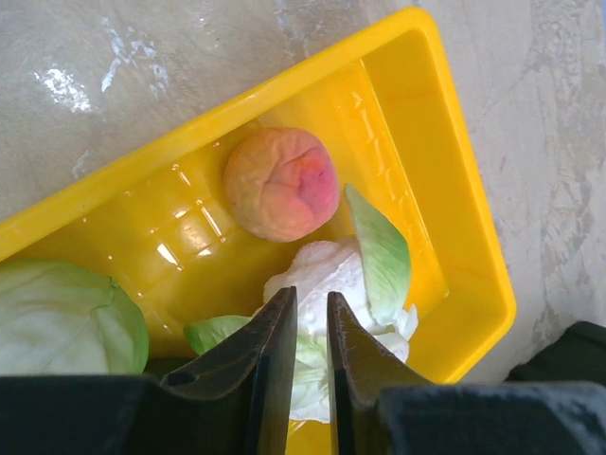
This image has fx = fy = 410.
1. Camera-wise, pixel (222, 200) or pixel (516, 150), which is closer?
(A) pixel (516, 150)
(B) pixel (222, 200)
(B) pixel (222, 200)
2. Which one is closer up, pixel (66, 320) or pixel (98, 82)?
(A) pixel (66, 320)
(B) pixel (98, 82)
(A) pixel (66, 320)
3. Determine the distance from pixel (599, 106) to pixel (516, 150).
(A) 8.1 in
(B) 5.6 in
(B) 5.6 in
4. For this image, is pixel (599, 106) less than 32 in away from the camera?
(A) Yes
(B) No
(A) Yes
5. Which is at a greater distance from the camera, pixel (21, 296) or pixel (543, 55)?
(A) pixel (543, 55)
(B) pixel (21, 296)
(A) pixel (543, 55)
